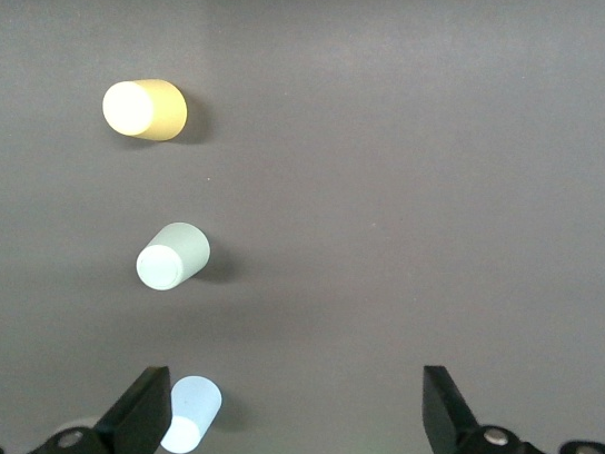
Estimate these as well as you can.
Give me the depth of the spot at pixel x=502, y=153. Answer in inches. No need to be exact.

21

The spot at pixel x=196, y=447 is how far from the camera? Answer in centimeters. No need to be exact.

67

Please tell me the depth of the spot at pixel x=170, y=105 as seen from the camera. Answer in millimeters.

514

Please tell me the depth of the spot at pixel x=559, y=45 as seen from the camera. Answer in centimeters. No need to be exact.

51

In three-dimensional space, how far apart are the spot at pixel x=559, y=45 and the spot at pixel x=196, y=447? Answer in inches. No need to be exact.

30

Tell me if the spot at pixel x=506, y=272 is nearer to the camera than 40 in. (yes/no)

Yes.

